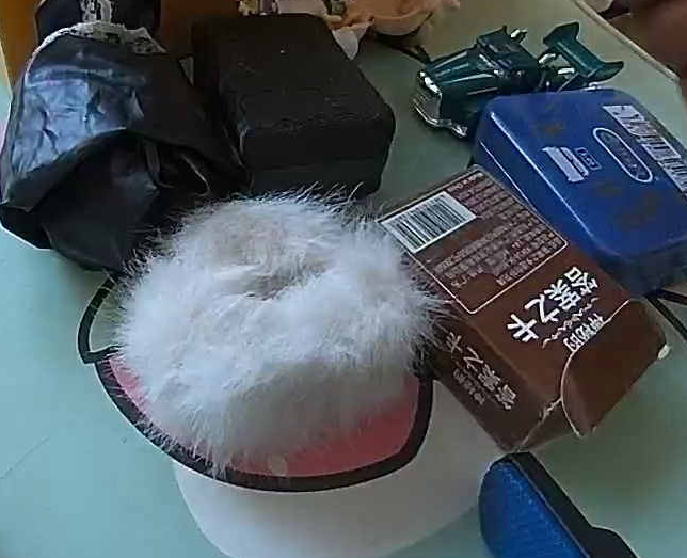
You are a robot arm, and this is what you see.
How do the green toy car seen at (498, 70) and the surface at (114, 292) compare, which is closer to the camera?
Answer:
That would be the surface at (114, 292).
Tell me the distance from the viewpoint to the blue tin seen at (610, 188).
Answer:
Looks like 16.8 cm.
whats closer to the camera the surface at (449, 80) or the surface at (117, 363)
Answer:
Should be the surface at (117, 363).
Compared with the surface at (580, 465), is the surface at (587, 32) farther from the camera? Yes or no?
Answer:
yes
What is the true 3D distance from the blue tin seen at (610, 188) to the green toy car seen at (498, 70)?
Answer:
Roughly 6.1 cm in a straight line.
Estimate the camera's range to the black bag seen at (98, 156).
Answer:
It's roughly 13.0 cm from the lens.
